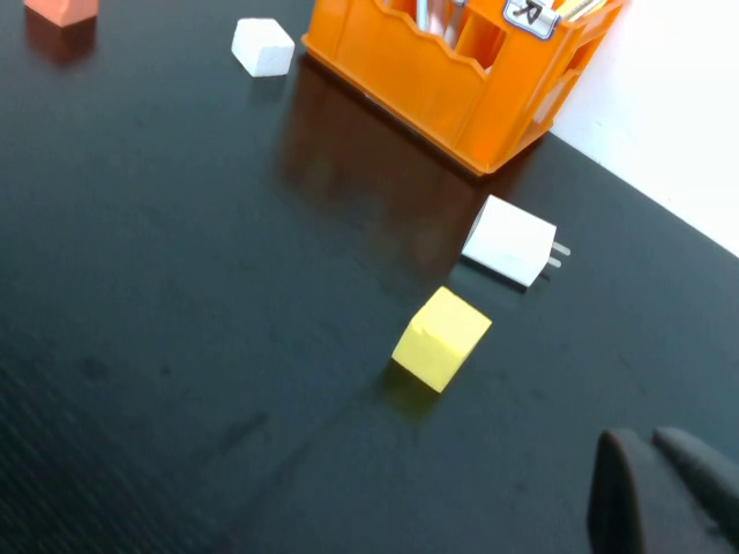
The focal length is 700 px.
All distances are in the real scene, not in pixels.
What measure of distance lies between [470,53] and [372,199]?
0.472 feet

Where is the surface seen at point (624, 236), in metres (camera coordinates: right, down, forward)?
(0.212, -0.046, 0.580)

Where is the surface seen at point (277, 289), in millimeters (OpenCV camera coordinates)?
(-52, -2, 407)

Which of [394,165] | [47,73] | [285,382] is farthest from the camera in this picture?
[394,165]

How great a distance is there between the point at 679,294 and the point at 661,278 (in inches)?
0.73

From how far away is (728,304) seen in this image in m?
0.57

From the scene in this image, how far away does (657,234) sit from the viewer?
600 millimetres

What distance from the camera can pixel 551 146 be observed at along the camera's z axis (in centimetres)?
63.9

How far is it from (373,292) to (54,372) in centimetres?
18.7

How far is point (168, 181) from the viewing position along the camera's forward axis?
0.43m

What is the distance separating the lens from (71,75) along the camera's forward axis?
1.531 ft

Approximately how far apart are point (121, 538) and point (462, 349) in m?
0.19

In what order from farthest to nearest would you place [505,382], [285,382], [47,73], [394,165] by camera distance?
[394,165]
[47,73]
[505,382]
[285,382]

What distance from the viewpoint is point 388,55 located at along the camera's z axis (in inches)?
21.90

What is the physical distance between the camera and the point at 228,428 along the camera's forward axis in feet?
1.11

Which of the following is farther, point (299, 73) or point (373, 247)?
point (299, 73)

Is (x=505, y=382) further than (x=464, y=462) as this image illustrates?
Yes

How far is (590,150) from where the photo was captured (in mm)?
647

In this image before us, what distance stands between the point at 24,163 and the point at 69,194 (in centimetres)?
3.3

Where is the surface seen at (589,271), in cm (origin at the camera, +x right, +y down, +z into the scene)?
(16.7, -1.5, 53.0)

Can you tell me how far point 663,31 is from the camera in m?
0.57

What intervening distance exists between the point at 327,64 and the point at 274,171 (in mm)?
161
